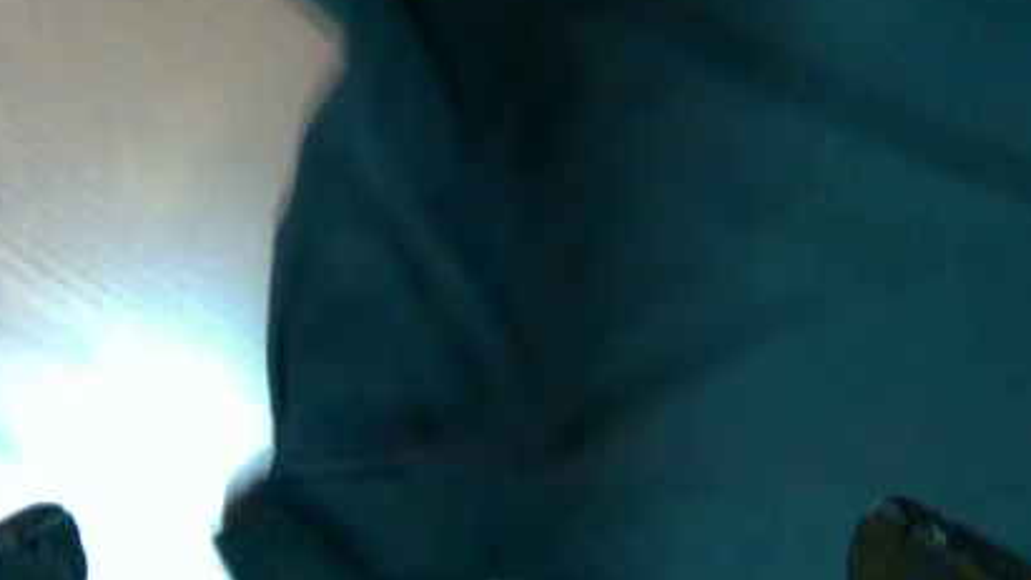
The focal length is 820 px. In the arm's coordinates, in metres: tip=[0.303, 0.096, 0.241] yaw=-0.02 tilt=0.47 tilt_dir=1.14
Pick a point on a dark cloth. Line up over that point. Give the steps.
Dark cloth: at (773, 239)
Going straight down, the gripper lands at: (346, 315)
Offset right in the picture ~ 0.191 m
Offset up in the picture ~ 0.034 m
Picture right, in the arm's axes = (cos(yaw), sin(yaw)) = (cos(-0.02), sin(-0.02)) = (1.000, -0.020)
Picture up, in the arm's axes = (-sin(yaw), cos(yaw)) = (0.020, 1.000)
Move = offset right * picture right + offset up * picture up = 0.191 * (1.000, -0.020) + 0.034 * (0.020, 1.000) = (0.192, 0.030) m
New position = tip + move = (0.303, 0.096) + (0.192, 0.030) = (0.495, 0.126) m
Length of the move = sqrt(0.192**2 + 0.030**2) = 0.194 m
Lined up before moving (within 0.02 m)? 0.194 >= 0.02, so no
